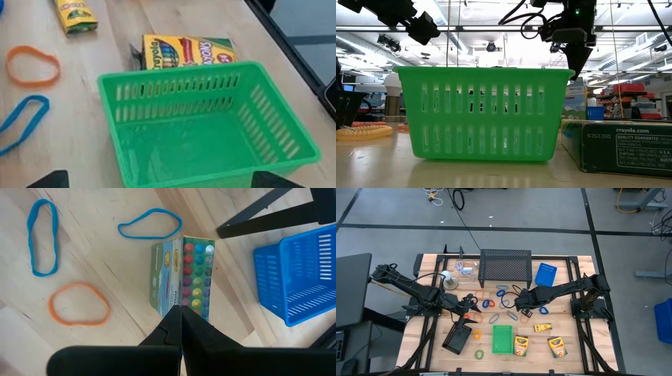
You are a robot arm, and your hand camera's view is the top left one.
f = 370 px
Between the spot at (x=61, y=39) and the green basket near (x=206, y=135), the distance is 20 centimetres.
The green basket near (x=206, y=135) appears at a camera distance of 35 centimetres.
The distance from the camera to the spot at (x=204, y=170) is 32 centimetres.
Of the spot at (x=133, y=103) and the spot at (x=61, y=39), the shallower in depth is the spot at (x=133, y=103).
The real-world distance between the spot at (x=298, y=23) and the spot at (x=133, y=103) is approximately 198 centimetres.
